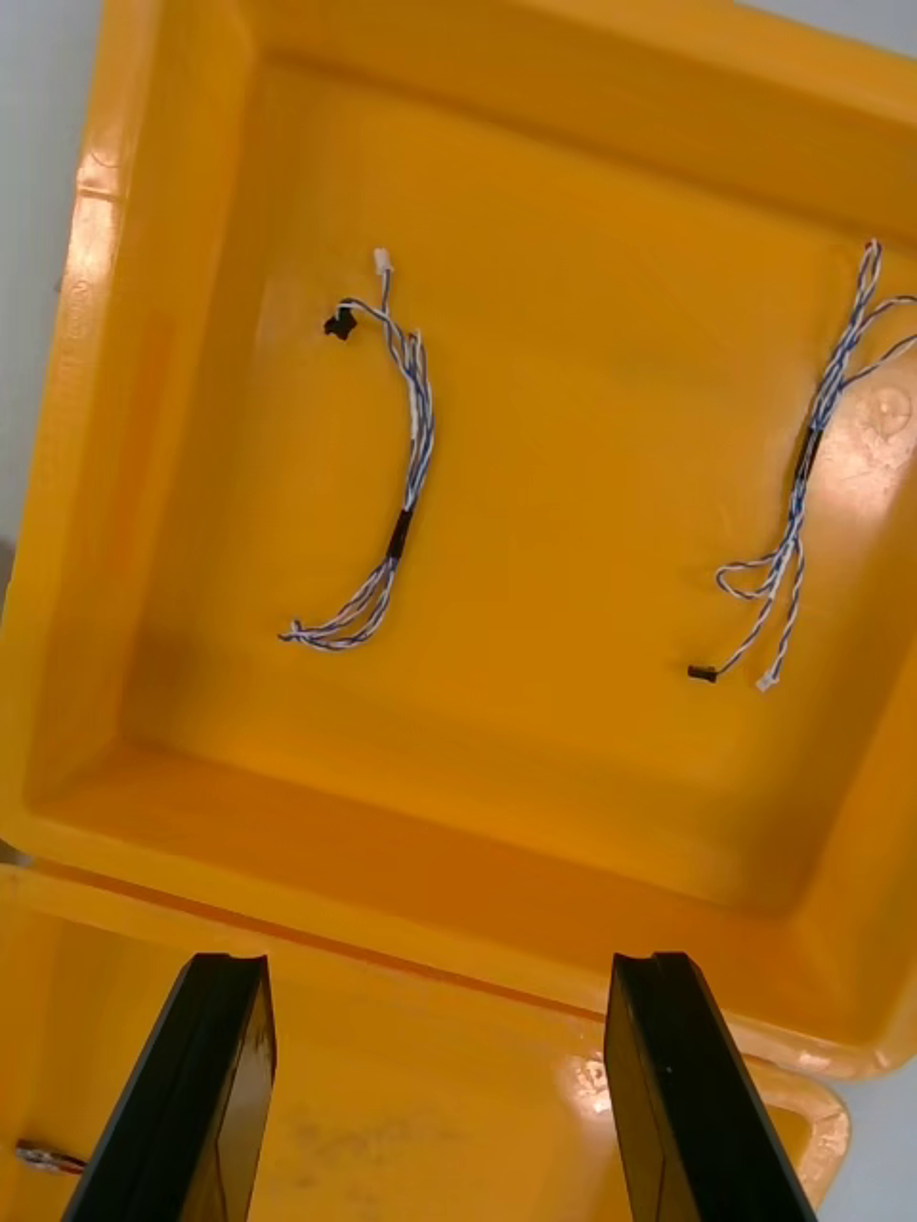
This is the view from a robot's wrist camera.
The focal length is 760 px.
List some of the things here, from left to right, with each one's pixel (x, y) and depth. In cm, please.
- blue white cable: [356, 623], 30.1 cm
- yellow plastic bin: [396, 1095], 35.0 cm
- yellow plastic bin: [625, 241], 26.9 cm
- blue white cable: [788, 556], 28.5 cm

